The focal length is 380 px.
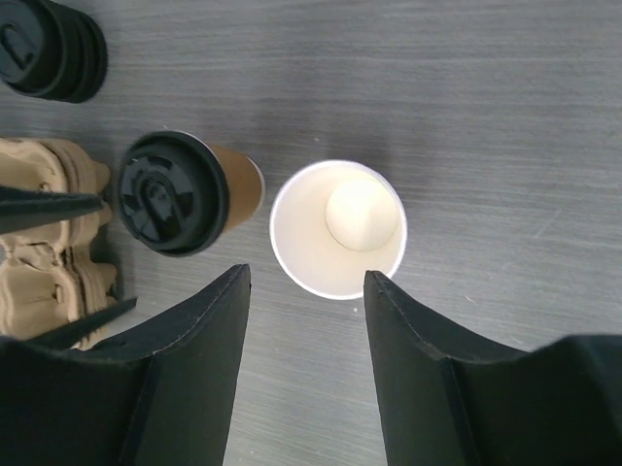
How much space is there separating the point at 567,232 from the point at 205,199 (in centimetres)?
26.2

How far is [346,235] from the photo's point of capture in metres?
0.326

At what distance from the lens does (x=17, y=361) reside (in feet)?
0.120

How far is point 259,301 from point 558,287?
254 mm

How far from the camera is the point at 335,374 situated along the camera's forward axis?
1.170ft

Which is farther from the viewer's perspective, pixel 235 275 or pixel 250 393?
pixel 250 393

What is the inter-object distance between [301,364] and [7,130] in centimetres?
42.3

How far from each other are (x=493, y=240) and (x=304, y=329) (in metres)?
0.183

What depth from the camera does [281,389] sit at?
1.238 feet

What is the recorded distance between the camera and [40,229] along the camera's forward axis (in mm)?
357

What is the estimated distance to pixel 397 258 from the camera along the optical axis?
0.749 ft

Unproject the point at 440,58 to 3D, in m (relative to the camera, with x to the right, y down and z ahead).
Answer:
(0.097, -0.132, 0.287)

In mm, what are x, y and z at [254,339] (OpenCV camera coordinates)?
(-58, 106, 377)

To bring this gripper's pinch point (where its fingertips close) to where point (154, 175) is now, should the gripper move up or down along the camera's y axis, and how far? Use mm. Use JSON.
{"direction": "up", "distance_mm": 56}

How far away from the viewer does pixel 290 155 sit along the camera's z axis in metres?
0.335

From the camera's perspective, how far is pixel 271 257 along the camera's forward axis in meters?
0.357

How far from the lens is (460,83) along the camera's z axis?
286 millimetres

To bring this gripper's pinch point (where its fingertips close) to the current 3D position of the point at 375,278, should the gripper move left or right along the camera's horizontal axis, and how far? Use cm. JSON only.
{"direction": "right", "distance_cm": 2.4}

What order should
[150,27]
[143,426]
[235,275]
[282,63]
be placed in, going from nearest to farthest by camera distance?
[143,426] → [235,275] → [282,63] → [150,27]

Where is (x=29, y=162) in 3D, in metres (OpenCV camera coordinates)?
(-0.259, -0.064, 0.345)

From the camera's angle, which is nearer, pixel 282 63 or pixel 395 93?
pixel 395 93

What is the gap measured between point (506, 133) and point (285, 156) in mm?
178

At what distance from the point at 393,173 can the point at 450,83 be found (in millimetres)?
79

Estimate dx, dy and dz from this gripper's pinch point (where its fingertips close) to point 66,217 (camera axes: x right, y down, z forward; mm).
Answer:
(-125, -26, 46)

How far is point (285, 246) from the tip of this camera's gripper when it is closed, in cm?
11.0

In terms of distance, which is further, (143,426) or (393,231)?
(393,231)

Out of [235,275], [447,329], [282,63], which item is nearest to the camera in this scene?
[447,329]
